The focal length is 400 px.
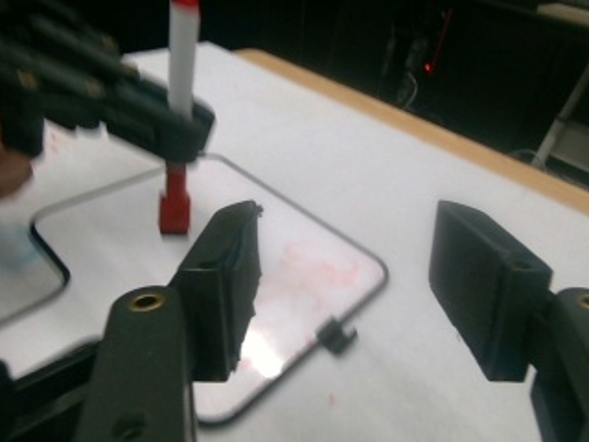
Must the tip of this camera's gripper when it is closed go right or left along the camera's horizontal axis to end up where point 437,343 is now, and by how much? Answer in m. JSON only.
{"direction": "right", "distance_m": 0.072}

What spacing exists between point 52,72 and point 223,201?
16.6cm

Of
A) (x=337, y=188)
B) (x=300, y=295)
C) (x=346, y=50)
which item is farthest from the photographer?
(x=346, y=50)

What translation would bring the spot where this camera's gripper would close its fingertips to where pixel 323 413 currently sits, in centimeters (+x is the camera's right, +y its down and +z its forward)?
(0.0, 8.9, 8.5)

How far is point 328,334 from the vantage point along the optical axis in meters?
0.229

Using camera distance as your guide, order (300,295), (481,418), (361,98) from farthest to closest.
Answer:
(361,98) > (300,295) > (481,418)

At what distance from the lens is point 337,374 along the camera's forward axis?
21.4 cm

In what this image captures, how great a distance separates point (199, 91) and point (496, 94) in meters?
1.470

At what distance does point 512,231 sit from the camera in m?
0.334

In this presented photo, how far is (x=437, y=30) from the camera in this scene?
1.682 m

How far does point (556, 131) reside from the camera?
4.589ft

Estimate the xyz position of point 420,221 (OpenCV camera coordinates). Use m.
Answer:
(0.106, 0.001, 0.331)

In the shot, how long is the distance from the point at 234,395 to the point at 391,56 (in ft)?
5.676

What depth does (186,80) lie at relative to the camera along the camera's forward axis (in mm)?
168

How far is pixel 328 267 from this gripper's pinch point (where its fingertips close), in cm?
16.4

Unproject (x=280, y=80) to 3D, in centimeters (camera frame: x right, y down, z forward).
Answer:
(-1.8, -19.3, 55.0)

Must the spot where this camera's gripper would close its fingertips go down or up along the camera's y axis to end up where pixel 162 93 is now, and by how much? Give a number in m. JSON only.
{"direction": "up", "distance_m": 0.064}

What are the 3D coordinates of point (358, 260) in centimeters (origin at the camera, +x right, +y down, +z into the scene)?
(4.5, 2.8, 28.2)

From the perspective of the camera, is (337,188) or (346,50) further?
(346,50)

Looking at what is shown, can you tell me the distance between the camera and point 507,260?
7.3 centimetres

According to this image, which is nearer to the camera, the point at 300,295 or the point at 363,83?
the point at 300,295

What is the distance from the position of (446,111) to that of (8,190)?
184.0 cm

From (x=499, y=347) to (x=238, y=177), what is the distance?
293 millimetres

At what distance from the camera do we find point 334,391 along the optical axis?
20.6cm

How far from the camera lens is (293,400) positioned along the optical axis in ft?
0.658

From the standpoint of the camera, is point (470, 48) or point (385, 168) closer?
point (385, 168)

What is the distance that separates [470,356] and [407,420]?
0.201ft
